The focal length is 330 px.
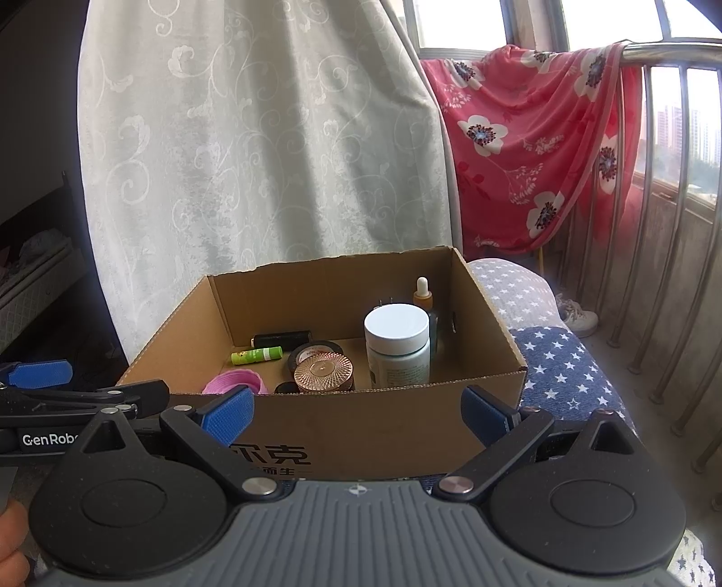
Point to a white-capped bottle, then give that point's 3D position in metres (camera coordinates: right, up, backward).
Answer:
[397, 346], at (0.029, -0.027, -0.248)

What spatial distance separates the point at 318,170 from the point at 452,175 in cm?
52.7

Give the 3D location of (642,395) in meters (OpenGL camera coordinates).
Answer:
(0.944, -0.289, -0.801)

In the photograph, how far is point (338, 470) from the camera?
0.245 meters

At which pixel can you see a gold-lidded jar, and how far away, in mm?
(323, 370), 320 mm

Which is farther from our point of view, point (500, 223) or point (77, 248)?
point (77, 248)

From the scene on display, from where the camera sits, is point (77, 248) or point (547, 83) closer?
point (547, 83)

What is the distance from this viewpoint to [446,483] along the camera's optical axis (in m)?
0.057

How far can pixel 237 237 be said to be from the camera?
2.263 feet

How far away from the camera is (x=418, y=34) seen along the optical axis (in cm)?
135.4

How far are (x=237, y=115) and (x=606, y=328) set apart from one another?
4.781 feet

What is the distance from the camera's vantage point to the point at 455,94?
1.276m

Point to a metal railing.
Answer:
[675, 225]

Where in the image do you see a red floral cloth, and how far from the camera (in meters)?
(533,149), 1.074 meters

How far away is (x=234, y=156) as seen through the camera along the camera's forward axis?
2.078 ft

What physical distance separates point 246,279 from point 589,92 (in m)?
1.230

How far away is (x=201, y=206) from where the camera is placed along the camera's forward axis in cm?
59.1

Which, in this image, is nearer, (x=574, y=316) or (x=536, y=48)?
(x=574, y=316)

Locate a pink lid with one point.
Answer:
(233,380)

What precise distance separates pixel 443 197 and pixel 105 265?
40.79 inches

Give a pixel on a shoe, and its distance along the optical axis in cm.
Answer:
[578, 316], 104.7 cm

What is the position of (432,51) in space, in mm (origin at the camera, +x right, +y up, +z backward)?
(379, 1308, -1326)

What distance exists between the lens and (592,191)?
3.406 feet
